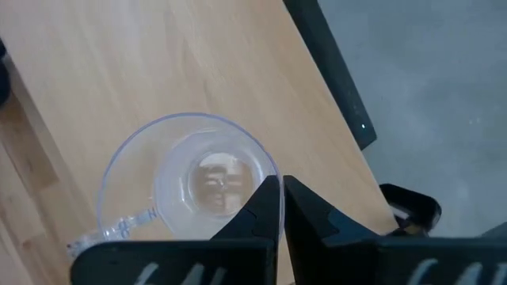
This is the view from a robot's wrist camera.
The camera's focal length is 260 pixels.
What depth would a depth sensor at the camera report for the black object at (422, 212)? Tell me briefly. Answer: 30.5 centimeters or so.
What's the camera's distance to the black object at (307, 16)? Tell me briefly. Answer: Maybe 70.0 centimeters.
